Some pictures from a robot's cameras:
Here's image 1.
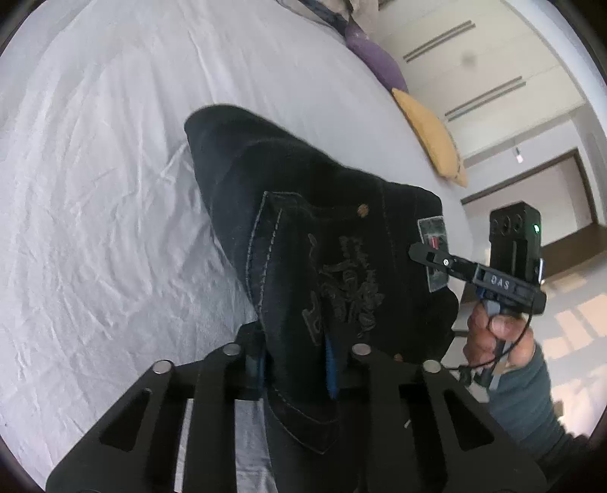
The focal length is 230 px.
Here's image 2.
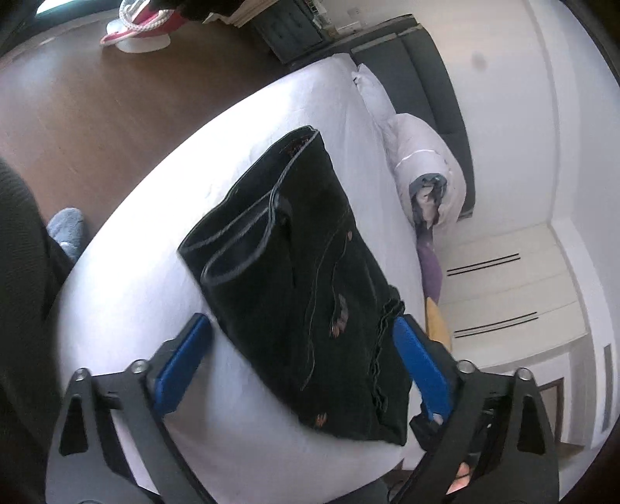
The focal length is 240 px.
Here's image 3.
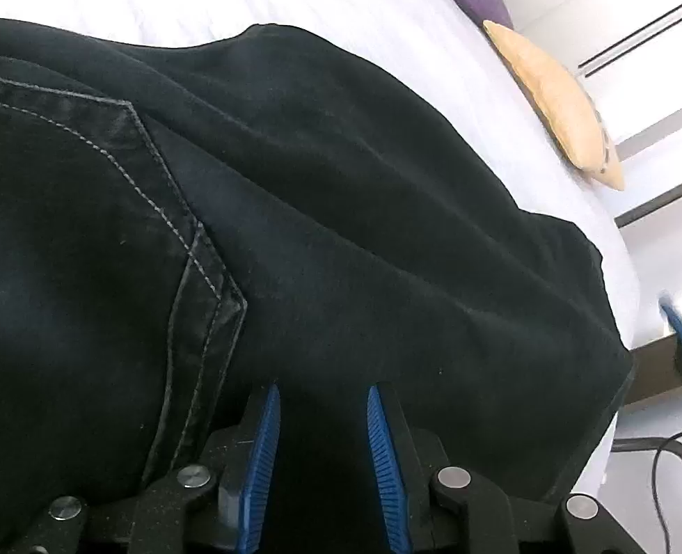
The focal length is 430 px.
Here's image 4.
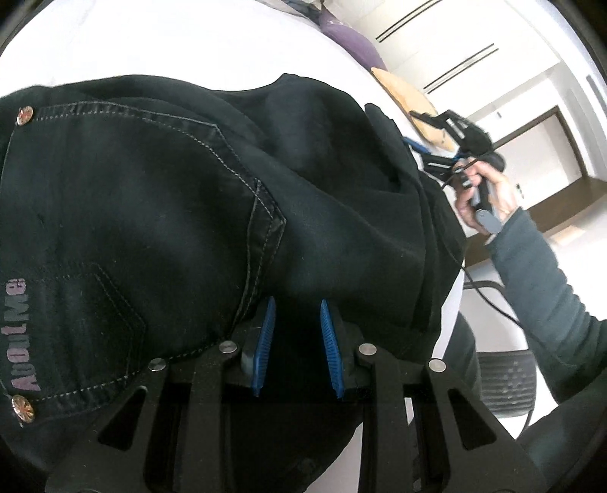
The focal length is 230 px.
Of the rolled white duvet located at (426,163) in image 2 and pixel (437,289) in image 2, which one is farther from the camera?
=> pixel (437,289) in image 2
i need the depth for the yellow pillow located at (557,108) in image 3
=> 71.3 centimeters
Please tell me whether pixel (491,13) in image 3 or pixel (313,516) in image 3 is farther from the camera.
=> pixel (491,13) in image 3
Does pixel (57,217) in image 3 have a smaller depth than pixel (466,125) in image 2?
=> yes
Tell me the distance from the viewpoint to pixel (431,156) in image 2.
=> 101.9 centimeters
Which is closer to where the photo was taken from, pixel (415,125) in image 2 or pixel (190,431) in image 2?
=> pixel (190,431) in image 2
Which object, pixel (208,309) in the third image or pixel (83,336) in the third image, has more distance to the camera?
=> pixel (208,309) in the third image
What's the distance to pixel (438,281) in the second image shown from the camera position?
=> 120.8 centimeters
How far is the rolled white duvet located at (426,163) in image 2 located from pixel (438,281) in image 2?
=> 64.9 centimeters
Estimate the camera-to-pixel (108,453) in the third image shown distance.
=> 8.5 centimeters
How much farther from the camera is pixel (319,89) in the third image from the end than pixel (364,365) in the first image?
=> 43.3 centimeters
